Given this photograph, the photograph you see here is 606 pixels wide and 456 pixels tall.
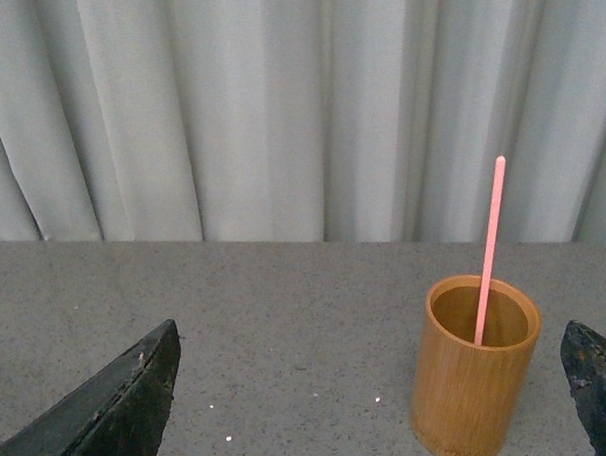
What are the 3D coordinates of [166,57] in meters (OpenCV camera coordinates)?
(-0.157, -0.196, 0.540)

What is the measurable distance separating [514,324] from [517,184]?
36.7 cm

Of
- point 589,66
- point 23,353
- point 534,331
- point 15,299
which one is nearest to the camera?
point 534,331

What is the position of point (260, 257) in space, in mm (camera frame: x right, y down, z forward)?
(-55, 39, 621)

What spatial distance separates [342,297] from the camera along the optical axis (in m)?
0.547

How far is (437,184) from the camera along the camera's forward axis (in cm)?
65.3

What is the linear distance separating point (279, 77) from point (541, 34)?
1.083 feet

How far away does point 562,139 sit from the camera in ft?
1.904

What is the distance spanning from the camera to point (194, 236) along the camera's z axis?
66.6cm

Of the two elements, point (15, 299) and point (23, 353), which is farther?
point (15, 299)

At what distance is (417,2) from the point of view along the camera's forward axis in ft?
1.666

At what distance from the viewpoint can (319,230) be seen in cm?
66.5

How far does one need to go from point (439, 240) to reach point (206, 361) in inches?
15.23

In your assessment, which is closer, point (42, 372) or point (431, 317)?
point (431, 317)

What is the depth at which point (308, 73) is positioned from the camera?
54.5 cm

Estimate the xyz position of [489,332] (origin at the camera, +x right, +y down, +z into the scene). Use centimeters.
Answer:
(15.3, 8.5, 37.2)

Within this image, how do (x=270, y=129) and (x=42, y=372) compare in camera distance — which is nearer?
(x=42, y=372)

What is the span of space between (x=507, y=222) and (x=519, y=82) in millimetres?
213

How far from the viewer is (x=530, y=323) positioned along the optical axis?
12.74 inches

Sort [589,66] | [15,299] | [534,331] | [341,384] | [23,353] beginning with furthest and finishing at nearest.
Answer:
[15,299] → [589,66] → [23,353] → [341,384] → [534,331]

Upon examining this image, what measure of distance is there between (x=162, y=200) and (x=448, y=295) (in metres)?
0.412

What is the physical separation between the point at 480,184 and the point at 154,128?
1.377 ft

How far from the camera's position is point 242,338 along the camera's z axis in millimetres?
494
